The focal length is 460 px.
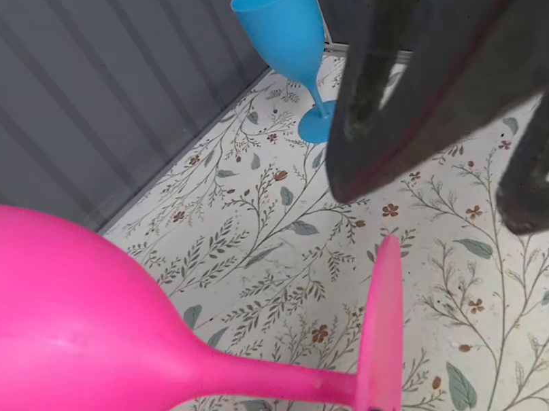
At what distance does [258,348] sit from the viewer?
0.402 m

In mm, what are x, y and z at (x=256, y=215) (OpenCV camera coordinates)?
(-15, 9, 510)

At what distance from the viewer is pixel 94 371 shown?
0.412 feet

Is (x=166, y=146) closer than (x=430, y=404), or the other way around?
(x=430, y=404)

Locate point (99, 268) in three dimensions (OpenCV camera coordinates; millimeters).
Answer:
(-47, 16, 142)

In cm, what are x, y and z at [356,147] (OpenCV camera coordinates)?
(1.7, -1.1, 9.2)

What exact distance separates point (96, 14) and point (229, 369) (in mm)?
546

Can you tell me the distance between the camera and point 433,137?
0.226 ft

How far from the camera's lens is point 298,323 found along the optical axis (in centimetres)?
39.9

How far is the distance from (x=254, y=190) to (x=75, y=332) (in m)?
0.413

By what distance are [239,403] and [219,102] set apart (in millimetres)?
451

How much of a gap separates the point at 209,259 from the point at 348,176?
41.4cm

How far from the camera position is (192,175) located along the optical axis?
1.999 ft

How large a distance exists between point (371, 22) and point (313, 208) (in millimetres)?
394

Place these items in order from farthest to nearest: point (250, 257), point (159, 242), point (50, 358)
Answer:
point (159, 242) > point (250, 257) > point (50, 358)

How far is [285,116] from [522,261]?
1.177 ft

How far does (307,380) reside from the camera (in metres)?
0.121

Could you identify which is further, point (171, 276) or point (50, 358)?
point (171, 276)

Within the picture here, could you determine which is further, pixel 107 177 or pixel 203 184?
pixel 107 177

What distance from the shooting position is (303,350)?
381mm

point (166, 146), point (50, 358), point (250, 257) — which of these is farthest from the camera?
point (166, 146)

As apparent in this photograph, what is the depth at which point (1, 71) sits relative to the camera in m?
0.531

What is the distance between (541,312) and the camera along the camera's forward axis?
1.012 ft
